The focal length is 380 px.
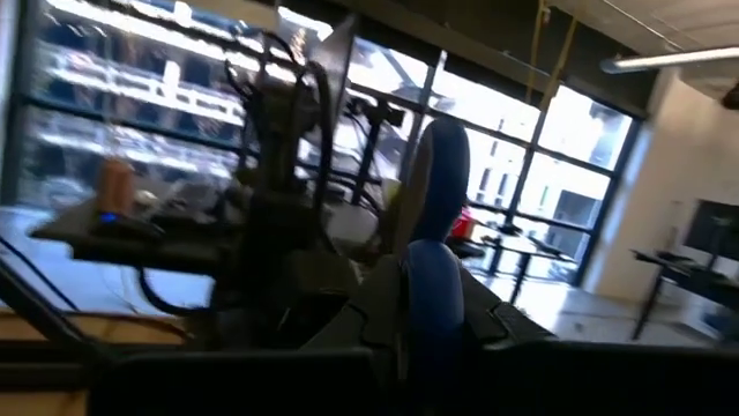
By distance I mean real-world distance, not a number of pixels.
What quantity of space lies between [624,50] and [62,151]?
522.1 cm

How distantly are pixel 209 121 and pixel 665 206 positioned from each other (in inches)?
195.50

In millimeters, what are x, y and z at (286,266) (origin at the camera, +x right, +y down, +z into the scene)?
(-60, 38, 250)

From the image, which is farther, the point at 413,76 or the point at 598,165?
the point at 598,165

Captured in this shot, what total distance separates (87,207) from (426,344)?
106.7 centimetres

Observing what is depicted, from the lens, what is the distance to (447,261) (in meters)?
0.09

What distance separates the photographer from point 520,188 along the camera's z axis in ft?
13.48

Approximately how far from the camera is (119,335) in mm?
536

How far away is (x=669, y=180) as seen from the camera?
14.153ft

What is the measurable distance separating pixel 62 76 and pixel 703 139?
6.12m

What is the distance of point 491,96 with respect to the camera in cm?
372.2

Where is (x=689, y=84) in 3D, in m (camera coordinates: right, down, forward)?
(3.416, -1.359, 4.075)

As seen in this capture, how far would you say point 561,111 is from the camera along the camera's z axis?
4017 millimetres

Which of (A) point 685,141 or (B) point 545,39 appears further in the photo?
(A) point 685,141

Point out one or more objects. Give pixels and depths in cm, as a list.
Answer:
- blue handle (430, 290): 7.9 cm

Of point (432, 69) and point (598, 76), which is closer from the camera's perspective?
point (432, 69)

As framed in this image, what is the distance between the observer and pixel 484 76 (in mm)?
3631

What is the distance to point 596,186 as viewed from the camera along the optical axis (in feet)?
14.49
